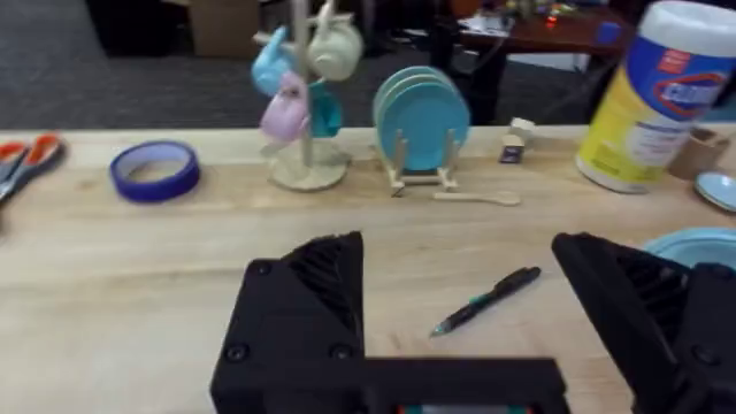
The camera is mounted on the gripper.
### Guess how far the point at [52, 108] is from the lens. I need it in cm. Answer in a sentence.
The photo places the point at [52, 108] at a depth of 235.1 cm.

### Guess how far the point at [105, 323] is from the lens. I need it in cm. Answer in a sentence.
The photo places the point at [105, 323] at a depth of 36.9 cm.

### Guess how far the pen at pixel [489, 300] is from the lens. I need it in cm. Answer in a sentence.
The photo places the pen at pixel [489, 300] at a depth of 40.5 cm.

### Guess how far the point at [487, 24] is from the lens. I need it in cm. Answer in a sentence.
The photo places the point at [487, 24] at a depth of 139.6 cm.

